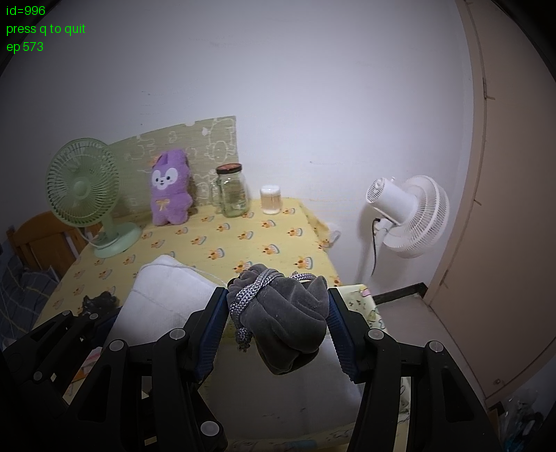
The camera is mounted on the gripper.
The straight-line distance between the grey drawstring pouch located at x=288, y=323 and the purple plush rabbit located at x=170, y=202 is 56 cm.
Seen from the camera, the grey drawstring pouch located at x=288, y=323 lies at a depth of 9 cm.
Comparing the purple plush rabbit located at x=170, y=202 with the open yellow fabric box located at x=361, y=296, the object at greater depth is the purple plush rabbit.
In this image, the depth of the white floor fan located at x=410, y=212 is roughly 56 cm.
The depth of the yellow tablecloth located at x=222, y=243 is 48 cm.
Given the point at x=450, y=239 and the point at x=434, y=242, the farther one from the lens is the point at x=450, y=239.
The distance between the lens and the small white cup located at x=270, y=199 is 57 cm.
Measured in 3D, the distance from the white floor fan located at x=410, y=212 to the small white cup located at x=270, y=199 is 43 cm.
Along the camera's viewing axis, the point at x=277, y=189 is 57 cm out.
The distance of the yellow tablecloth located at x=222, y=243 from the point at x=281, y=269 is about 16 cm.
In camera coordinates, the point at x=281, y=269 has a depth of 39 cm.
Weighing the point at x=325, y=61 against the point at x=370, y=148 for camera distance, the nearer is the point at x=325, y=61.
